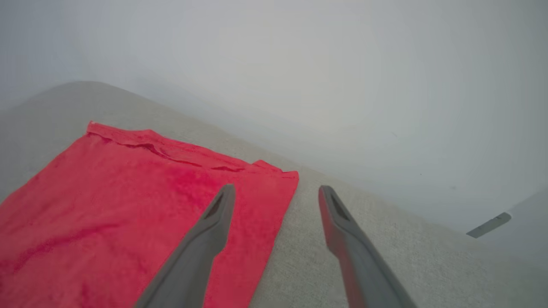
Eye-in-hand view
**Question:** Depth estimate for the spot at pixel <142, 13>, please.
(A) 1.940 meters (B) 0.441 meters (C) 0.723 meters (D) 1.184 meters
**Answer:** B

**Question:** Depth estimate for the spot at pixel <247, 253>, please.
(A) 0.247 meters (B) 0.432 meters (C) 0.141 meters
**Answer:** A

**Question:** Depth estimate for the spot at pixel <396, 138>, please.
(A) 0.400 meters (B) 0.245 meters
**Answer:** A

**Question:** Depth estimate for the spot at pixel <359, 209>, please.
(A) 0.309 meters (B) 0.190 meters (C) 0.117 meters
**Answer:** A

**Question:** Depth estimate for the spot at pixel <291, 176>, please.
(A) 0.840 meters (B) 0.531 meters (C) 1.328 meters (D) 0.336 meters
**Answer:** D

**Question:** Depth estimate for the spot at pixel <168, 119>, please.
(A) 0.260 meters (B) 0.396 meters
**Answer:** B

